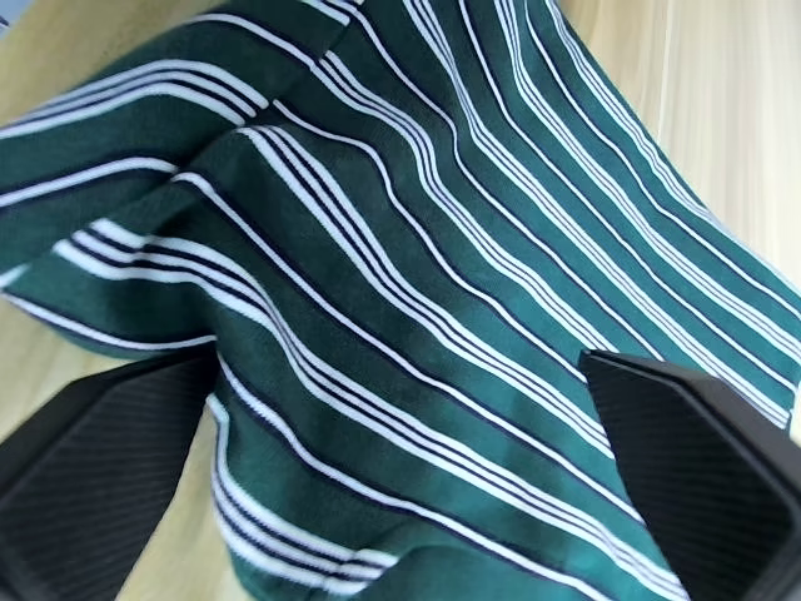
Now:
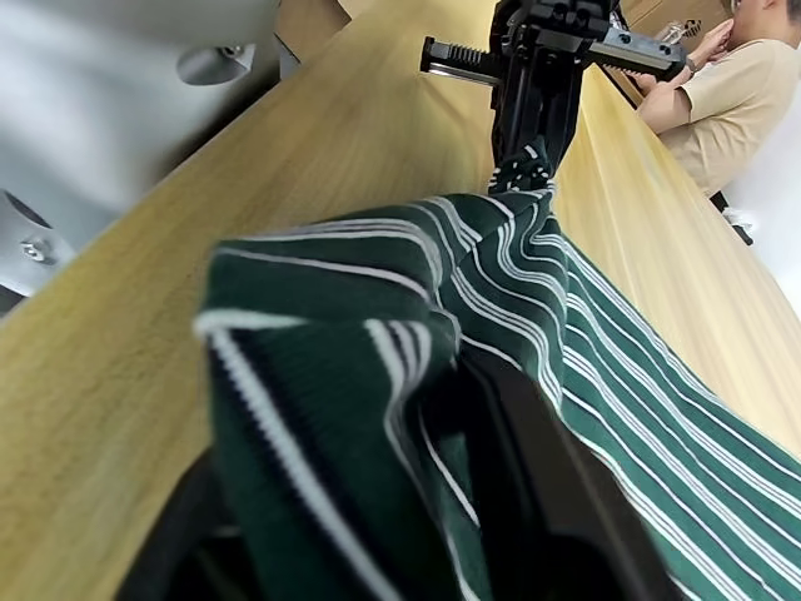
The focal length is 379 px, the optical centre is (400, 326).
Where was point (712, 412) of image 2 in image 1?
[701, 237]
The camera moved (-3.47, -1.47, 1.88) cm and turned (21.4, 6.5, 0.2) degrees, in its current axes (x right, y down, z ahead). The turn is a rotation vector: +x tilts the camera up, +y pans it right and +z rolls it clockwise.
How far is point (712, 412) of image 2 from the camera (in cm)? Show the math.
In image 1: (701, 237)
Lens distortion: small
Corrected for the turn = (701, 237) rotated by (-21.4, -6.5, -0.2) degrees = (632, 381)
Disparity in x = 632 - 712 = -80 px
Pixels from centre = 632 - 400 = 232 px
Depth = (focal length * move right - pixels from centre * move ahead) / disparity = (379 * (-3.47) - 232 * 1.88) / (-80) = (-1315.13 - 436.16) / (-80) = -1751.29 / (-80) = 21.9 cm
